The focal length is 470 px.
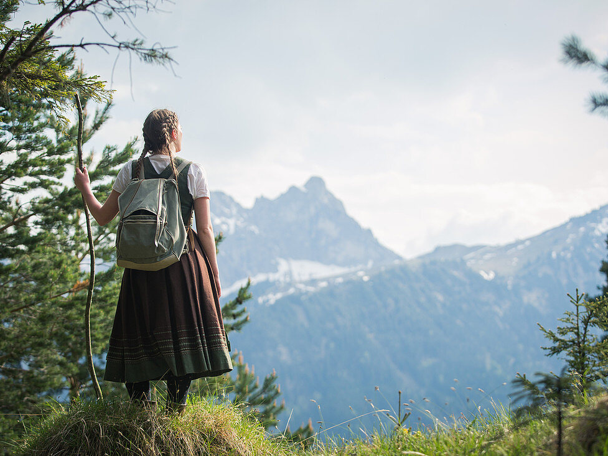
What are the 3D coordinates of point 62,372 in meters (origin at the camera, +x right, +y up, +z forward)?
(-4.86, -2.92, 9.50)

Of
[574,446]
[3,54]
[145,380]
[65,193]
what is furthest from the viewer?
[65,193]

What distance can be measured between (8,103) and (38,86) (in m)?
0.69

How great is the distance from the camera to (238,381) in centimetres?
1047

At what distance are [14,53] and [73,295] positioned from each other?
19.9ft

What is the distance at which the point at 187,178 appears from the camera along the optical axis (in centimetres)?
309

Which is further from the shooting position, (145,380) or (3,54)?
(145,380)

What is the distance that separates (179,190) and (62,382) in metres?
8.19

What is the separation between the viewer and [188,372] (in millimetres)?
2791

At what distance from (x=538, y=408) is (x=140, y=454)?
2194 mm

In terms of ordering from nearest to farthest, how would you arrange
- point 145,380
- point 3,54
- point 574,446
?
1. point 574,446
2. point 3,54
3. point 145,380

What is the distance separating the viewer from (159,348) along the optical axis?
9.44ft

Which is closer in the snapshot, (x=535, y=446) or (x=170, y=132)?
(x=535, y=446)

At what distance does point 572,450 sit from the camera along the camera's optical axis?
1984 mm

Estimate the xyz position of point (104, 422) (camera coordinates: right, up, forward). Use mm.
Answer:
(-1218, -1187, 2882)

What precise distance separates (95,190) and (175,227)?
6574 mm

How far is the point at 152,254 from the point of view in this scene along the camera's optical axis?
9.00 ft

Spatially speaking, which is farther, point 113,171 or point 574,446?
point 113,171

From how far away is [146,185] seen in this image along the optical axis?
2950 millimetres

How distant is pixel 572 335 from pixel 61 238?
8892 millimetres

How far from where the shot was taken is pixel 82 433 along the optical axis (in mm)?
2857

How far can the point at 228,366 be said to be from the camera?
285cm

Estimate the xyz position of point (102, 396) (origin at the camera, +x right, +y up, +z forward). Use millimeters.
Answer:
(-1363, -1140, 3186)
